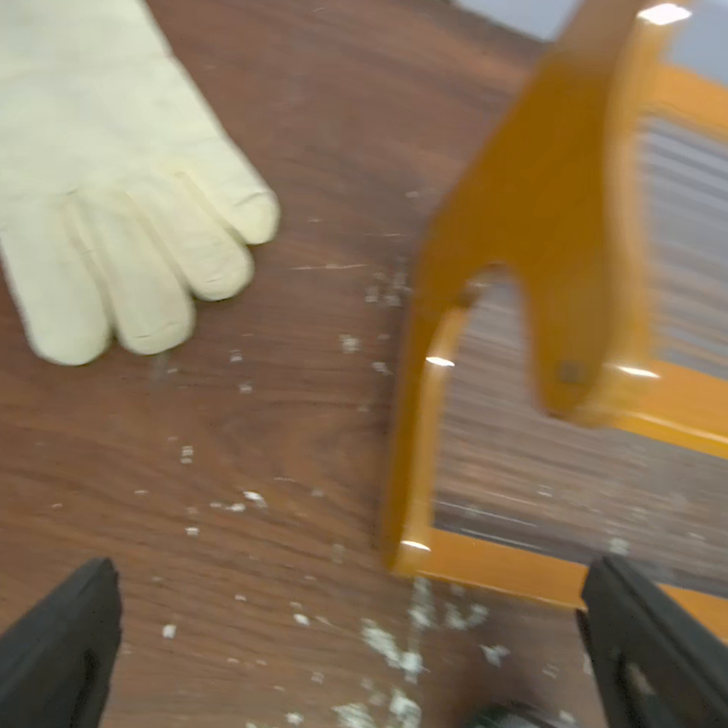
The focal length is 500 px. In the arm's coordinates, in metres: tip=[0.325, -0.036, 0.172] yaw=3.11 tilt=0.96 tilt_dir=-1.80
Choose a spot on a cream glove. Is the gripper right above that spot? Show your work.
Cream glove: pixel (91, 168)
Where the gripper would land: (255, 575)
Error right in the image ≈ -0.106 m
Error up in the image ≈ 0.187 m
Image right, in the arm's axes = (cos(yaw), sin(yaw)) = (cos(3.11), sin(3.11)) = (-1.000, 0.032)
Image up, in the arm's axes = (-sin(yaw), cos(yaw)) = (-0.032, -1.000)
Move = error right · image right + error up · image up = -0.106 · (-1.000, 0.032) + 0.187 · (-0.032, -1.000) = (0.100, -0.190) m
Goal = tip + move = (0.325, -0.036) + (0.100, -0.190) = (0.425, -0.226) m
Length of the move = √(0.100² + (-0.190)²) = 0.215 m
Lined up (within 0.02 m)? 0.215 ≥ 0.02, so no
